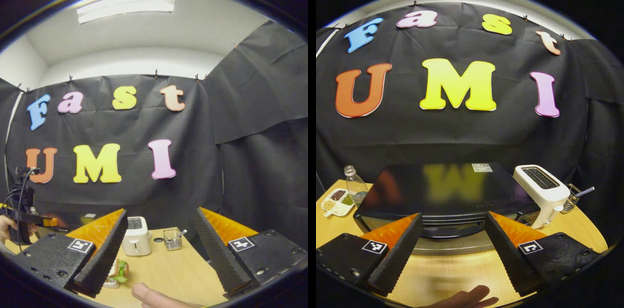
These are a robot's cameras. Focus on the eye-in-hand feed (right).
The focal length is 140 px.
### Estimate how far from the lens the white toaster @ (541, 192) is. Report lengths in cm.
29.7 centimeters.

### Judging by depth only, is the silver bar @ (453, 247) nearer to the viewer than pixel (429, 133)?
Yep.

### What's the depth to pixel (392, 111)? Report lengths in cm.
48.1 centimeters.

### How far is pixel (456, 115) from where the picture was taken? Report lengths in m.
0.552 meters.

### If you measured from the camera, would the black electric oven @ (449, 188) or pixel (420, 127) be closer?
The black electric oven @ (449, 188).

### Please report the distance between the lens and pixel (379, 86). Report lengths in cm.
42.6 centimeters.

